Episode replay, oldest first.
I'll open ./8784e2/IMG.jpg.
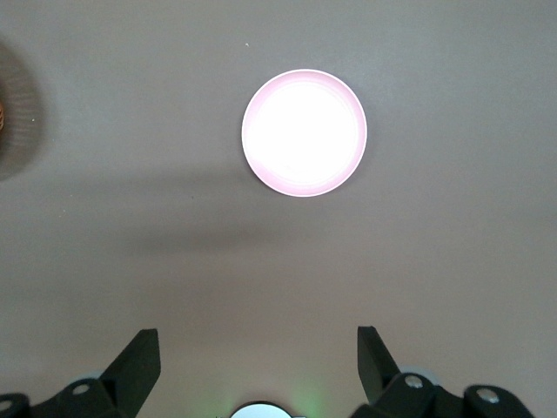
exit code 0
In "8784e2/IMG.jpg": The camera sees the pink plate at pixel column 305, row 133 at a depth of 541 millimeters.
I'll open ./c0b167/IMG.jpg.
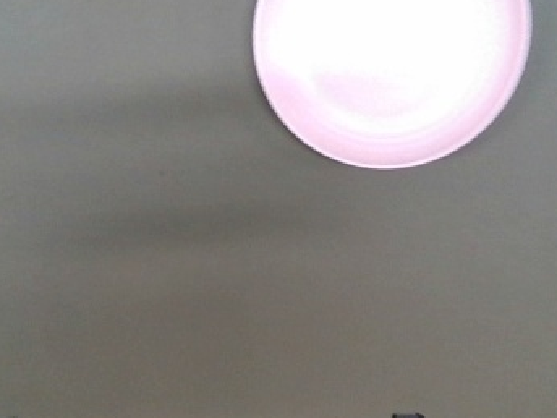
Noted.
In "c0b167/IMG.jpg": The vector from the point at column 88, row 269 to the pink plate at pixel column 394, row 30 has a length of 340 millimeters.
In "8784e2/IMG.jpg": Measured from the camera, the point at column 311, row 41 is 516 millimeters away.
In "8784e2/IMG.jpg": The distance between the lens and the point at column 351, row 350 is 652 millimeters.
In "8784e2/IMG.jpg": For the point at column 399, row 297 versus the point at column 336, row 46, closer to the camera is the point at column 336, row 46.
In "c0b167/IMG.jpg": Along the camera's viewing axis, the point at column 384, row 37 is 472 millimeters out.
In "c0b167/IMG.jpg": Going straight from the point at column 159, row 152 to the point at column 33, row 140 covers 115 millimeters.
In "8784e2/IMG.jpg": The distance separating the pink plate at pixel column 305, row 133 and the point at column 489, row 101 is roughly 299 millimeters.
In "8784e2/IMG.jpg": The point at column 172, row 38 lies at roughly 518 millimeters from the camera.
